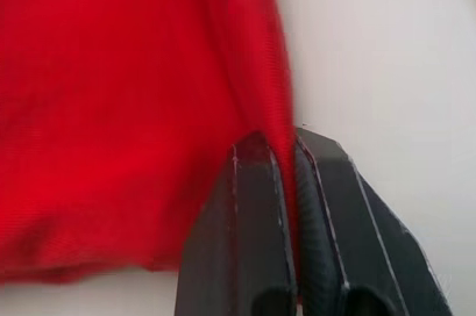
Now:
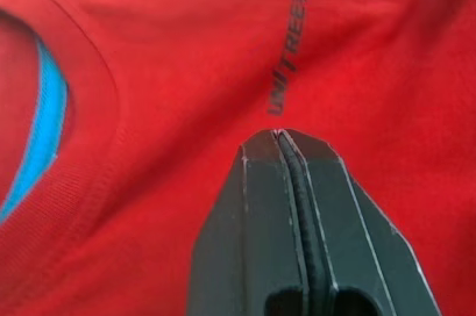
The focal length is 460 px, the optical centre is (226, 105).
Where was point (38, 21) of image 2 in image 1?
out of view
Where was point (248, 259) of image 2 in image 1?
on the gripper
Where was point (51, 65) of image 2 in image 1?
out of view
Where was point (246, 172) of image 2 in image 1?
on the gripper
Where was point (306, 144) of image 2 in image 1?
on the gripper
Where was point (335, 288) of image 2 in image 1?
on the gripper
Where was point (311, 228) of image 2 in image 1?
on the gripper
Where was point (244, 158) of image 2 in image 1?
on the gripper
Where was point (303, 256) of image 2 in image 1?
on the gripper
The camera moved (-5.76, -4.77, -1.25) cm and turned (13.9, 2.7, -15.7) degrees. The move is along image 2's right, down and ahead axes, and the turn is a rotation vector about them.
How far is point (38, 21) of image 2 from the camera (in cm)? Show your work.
Same point in image 1: out of view, so can't triangulate
Depth ≈ 17.9 cm
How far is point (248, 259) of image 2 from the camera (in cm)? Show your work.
Same point in image 1: it moves with the camera, so can't triangulate
Depth ≈ 5.8 cm
